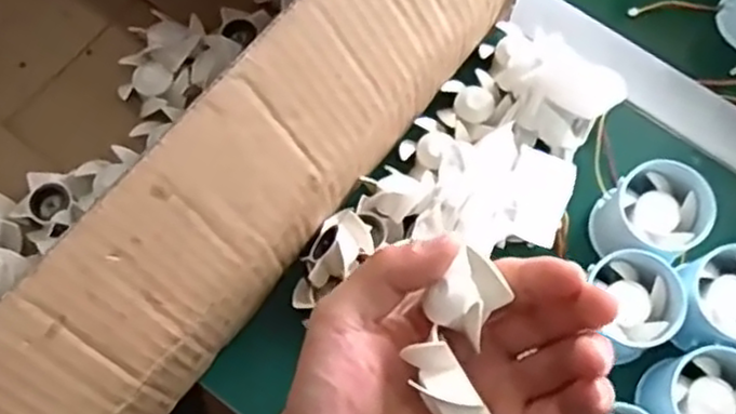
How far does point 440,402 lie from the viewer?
0.282 metres

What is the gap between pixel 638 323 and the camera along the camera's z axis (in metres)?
0.392

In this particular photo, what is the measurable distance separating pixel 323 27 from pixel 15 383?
216 millimetres

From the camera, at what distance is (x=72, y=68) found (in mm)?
481

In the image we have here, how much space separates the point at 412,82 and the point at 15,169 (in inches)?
9.79

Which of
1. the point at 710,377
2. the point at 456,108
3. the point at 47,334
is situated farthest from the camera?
the point at 456,108

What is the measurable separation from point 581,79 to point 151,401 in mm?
303

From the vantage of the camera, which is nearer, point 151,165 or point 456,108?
point 151,165

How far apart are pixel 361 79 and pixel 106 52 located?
7.70 inches

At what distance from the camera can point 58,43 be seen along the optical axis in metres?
0.484

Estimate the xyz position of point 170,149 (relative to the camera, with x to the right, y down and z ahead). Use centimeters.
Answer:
(-8.9, -2.6, 33.8)

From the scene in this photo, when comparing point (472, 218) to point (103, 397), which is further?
point (472, 218)

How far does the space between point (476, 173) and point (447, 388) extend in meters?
0.175

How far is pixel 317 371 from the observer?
289 millimetres

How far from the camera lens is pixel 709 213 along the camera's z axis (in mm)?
403

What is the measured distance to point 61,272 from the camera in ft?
1.055

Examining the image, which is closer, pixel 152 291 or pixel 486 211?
pixel 152 291

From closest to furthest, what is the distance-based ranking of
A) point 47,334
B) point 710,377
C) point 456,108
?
point 47,334
point 710,377
point 456,108

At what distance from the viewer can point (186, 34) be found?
45.9 centimetres

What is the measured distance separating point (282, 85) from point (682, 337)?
251 mm

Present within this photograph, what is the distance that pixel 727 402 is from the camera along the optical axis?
14.87 inches

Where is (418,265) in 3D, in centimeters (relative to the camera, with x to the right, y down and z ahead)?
(2.0, 2.3, 28.9)

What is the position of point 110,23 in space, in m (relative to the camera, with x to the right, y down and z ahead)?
(-0.168, -0.120, 0.491)
